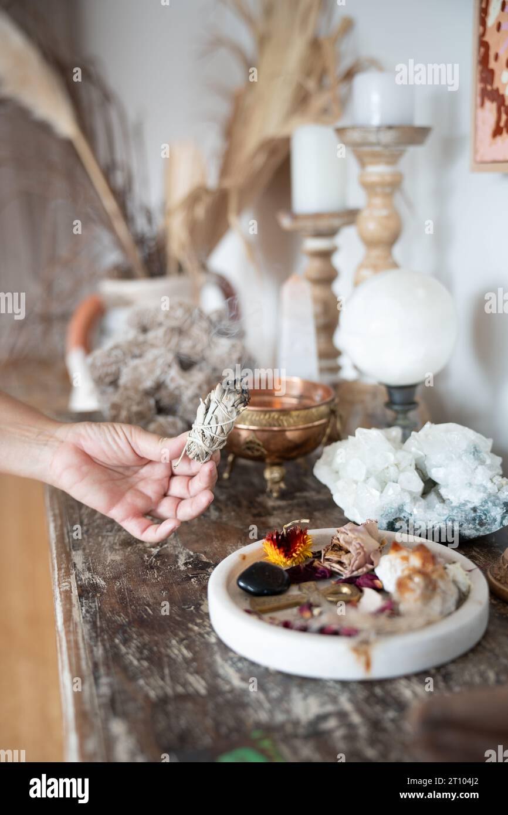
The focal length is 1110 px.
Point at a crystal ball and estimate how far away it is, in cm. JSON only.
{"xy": [399, 327], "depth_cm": 115.4}
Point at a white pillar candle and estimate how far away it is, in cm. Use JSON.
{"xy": [317, 170], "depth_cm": 147.2}
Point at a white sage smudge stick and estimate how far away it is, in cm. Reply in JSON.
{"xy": [215, 420], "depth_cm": 101.2}
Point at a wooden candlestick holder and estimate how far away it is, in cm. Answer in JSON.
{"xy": [321, 276], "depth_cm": 147.9}
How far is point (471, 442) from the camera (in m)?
1.055
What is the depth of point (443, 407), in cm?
143.3
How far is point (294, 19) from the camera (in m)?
1.751
